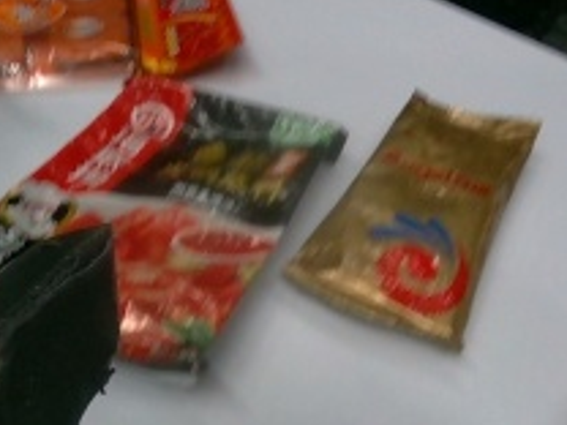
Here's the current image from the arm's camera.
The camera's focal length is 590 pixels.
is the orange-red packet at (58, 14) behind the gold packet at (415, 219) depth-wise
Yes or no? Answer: Yes
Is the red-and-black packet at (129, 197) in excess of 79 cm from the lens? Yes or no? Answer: No
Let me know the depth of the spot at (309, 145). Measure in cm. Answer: 36.2
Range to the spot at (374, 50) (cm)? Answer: 49.9
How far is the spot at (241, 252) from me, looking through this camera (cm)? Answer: 29.7
